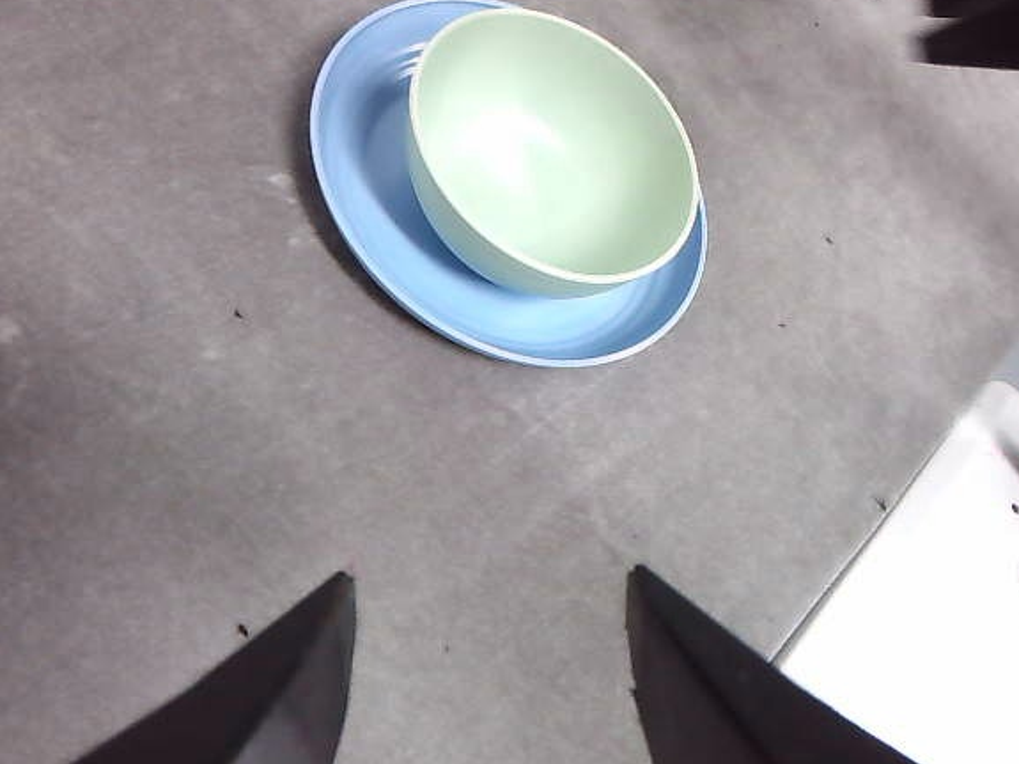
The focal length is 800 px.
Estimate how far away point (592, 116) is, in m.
0.41
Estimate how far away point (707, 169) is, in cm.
47.0
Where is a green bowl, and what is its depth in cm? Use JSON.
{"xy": [553, 167], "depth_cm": 41.9}
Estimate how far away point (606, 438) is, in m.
0.37
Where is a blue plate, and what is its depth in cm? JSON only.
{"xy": [360, 105], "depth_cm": 37.1}
